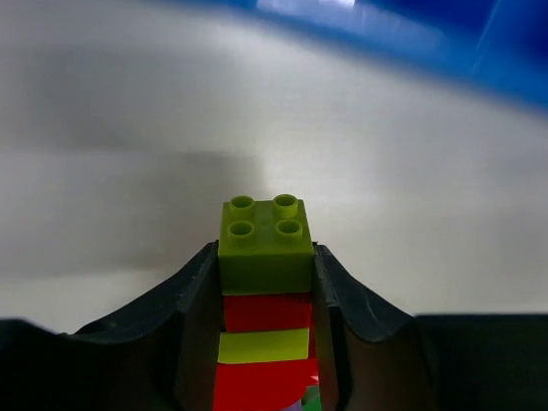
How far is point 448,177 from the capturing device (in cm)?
22.5

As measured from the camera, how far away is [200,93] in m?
0.174

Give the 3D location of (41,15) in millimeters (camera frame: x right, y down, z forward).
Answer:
(-88, -72, 149)

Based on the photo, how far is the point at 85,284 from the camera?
0.684 ft

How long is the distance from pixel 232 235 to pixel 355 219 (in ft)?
0.384

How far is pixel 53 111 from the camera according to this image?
166 mm

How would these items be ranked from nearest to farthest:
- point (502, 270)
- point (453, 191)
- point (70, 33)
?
point (70, 33) → point (453, 191) → point (502, 270)

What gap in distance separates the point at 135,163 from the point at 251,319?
95 mm

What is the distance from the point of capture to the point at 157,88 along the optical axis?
170 mm

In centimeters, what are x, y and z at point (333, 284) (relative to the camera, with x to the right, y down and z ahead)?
(1.5, 2.0, 9.8)

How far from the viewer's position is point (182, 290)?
96 mm

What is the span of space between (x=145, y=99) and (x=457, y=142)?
0.166 m

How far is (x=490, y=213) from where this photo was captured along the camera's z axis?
246 millimetres

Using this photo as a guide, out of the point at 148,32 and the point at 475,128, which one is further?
the point at 475,128

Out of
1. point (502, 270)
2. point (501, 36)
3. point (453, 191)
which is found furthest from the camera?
point (502, 270)

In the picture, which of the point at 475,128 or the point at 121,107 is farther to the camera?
the point at 475,128

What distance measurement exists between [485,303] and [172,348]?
11.14 inches

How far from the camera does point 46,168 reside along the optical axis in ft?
0.578

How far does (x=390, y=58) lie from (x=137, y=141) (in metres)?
0.124

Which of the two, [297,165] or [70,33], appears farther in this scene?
[297,165]

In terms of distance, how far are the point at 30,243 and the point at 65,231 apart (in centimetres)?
1.7

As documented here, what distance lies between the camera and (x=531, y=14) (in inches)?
7.16

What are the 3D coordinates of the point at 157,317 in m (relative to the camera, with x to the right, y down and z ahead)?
(-0.023, 0.023, 0.079)
